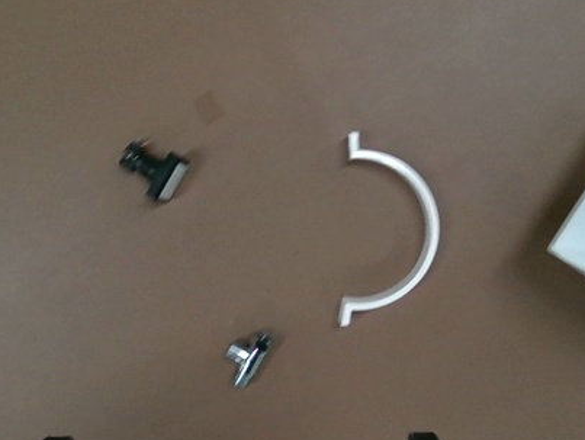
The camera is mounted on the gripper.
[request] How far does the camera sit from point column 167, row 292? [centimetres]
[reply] 58.4 cm
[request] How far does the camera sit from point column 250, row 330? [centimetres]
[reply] 58.5 cm
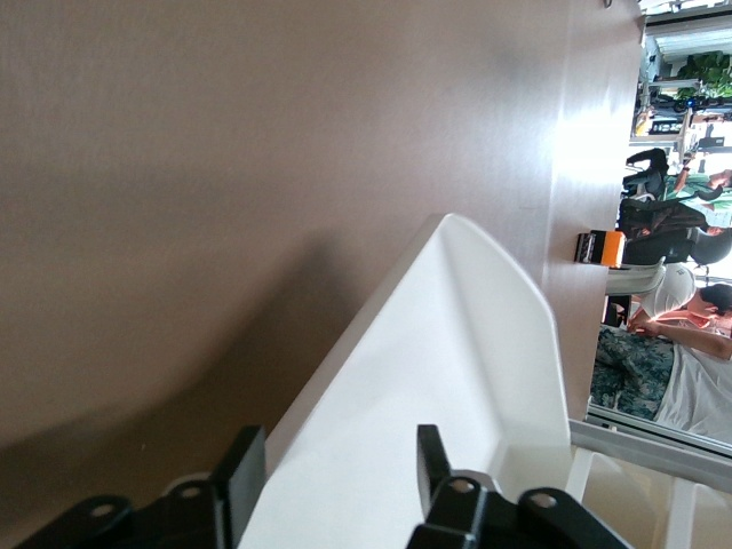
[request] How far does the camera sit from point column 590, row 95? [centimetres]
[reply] 82.5 cm
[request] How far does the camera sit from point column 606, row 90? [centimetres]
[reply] 93.7 cm
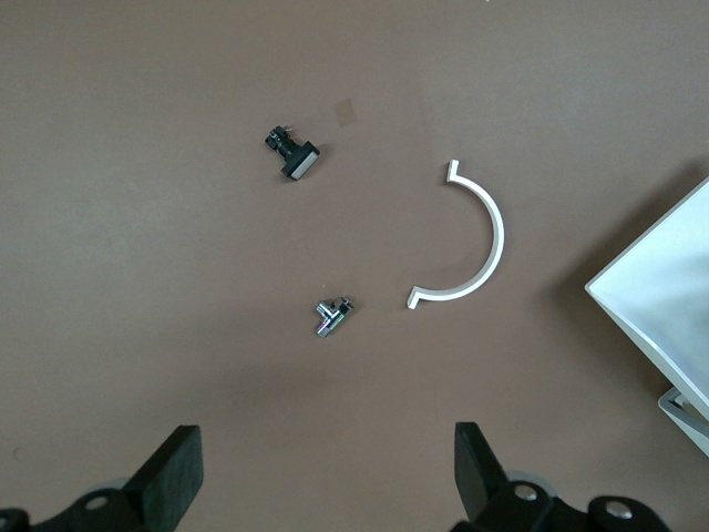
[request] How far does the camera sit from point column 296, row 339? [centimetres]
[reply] 58.5 cm
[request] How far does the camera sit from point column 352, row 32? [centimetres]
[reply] 52.3 cm
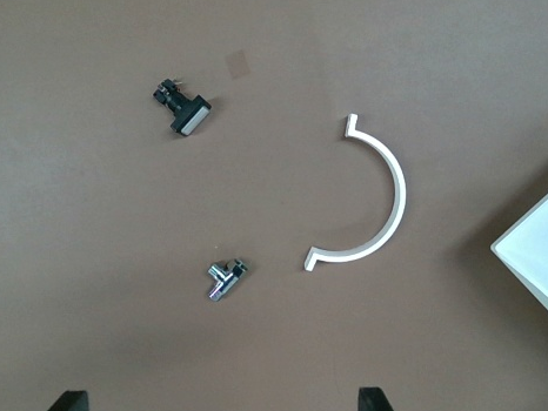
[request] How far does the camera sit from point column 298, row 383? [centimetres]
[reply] 58.9 cm
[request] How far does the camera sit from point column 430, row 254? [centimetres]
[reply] 57.2 cm
